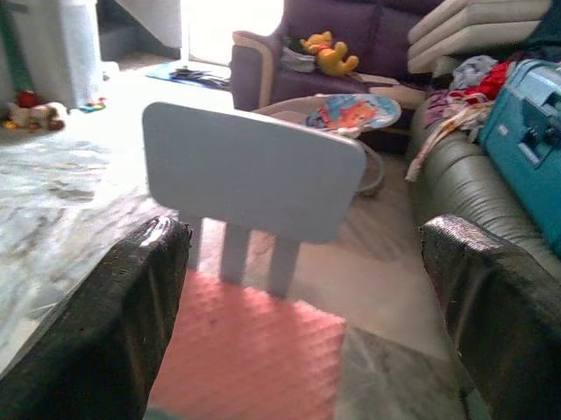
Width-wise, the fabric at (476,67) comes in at 0.6 feet.
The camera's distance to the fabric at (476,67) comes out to 4.5 feet.
